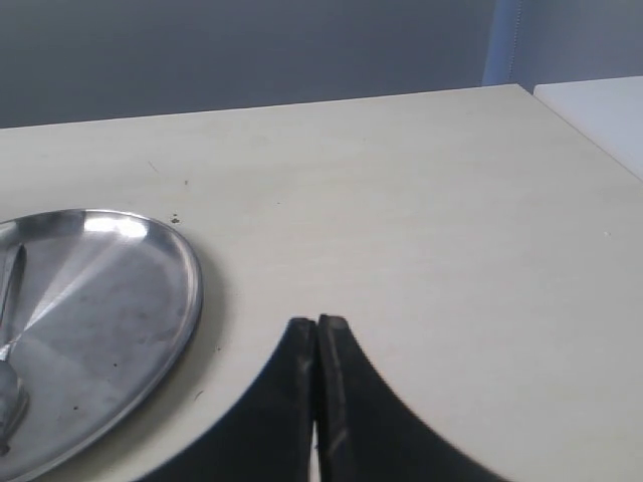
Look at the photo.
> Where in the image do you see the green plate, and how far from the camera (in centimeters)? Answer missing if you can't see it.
missing
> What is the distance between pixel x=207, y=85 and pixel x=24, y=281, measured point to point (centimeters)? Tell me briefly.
Just about 52.6cm.
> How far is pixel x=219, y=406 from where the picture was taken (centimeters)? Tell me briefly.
Somewhere near 29.8cm.
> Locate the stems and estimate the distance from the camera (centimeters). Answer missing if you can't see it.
missing
